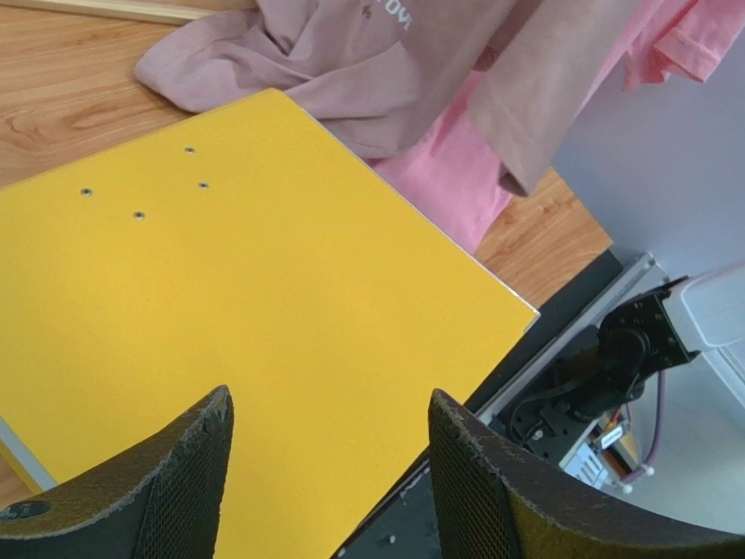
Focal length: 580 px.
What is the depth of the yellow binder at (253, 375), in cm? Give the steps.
True size ≈ 28.0 cm
Edges: (28, 179), (386, 492)
Apparent size = √((386 - 28)² + (492 - 179)²) = 476 px
Depth = focal length × true size / apparent size = 580 × 28.0 / 476 = 34.1 cm
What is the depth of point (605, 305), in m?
0.70
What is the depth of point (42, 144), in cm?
45.4
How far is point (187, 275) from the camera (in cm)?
35.1
